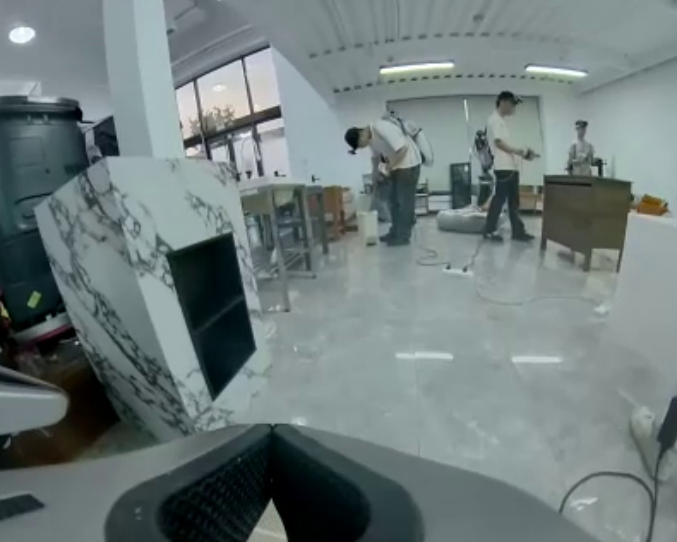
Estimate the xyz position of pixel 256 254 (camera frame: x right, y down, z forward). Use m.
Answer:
(-0.661, -0.142, 2.035)

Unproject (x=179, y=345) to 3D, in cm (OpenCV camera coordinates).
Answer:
(-36.2, 17.1, 50.3)

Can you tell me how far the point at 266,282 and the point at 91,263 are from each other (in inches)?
69.29

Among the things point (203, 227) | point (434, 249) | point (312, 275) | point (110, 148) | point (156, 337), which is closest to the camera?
point (156, 337)

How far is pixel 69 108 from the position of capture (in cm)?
66.0

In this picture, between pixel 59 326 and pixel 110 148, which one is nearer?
pixel 59 326

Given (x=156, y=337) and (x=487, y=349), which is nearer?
(x=156, y=337)

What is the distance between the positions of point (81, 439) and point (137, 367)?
0.474 metres

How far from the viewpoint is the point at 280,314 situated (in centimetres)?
152.7

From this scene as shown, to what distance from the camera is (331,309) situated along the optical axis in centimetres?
154.8

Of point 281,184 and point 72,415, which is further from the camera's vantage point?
point 281,184

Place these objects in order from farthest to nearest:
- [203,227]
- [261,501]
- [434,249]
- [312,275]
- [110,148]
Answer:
[434,249]
[312,275]
[110,148]
[203,227]
[261,501]

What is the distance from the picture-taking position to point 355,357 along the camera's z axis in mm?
1078

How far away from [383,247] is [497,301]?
162.0cm

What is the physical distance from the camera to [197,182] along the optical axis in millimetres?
590

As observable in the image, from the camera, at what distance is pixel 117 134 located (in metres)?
0.871

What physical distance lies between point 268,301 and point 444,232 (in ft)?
9.312

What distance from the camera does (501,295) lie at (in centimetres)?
157.7

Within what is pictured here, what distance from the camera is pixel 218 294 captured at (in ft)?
2.170

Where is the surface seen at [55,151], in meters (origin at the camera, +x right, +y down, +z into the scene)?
(-1.134, -0.563, 0.640)

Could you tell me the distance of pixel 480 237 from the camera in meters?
3.240

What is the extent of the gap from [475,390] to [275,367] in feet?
2.539

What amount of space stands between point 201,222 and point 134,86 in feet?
2.892
